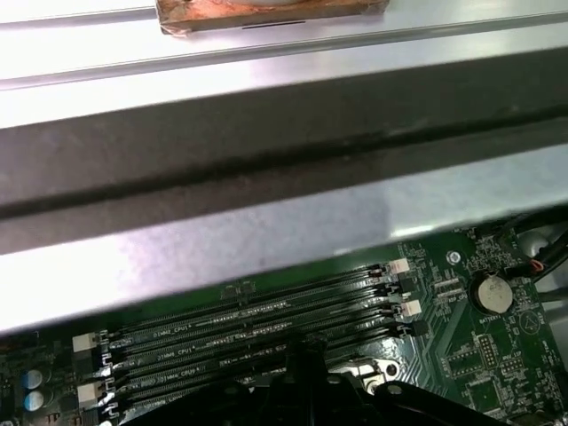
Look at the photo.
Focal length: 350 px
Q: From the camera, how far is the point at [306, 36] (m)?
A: 0.241 m
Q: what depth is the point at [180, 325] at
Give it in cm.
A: 17.1 cm
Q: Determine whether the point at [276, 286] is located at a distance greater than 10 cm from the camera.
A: Yes
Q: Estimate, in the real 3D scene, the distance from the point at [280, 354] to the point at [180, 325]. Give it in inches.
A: 2.0 in
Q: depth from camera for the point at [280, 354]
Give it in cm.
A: 17.3 cm
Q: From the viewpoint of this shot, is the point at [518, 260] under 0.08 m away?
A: No
